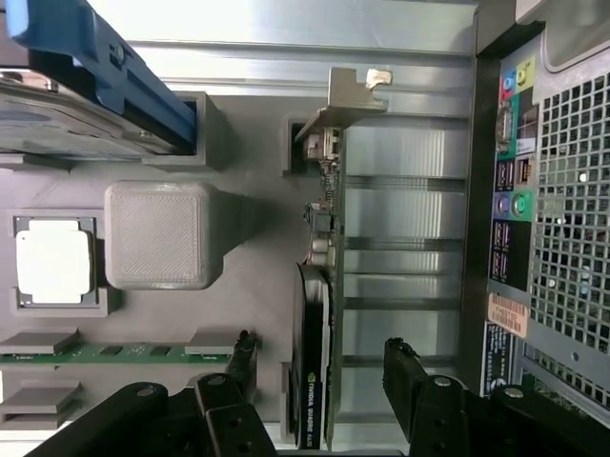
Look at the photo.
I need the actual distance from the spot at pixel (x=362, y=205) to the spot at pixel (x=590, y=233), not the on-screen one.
Somewhere around 4.8 in.

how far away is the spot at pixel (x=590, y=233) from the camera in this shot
Maybe 6.1 in.

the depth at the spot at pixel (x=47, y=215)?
Roughly 8.7 in from the viewpoint.

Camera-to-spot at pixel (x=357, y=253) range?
Depth: 9.7 in.

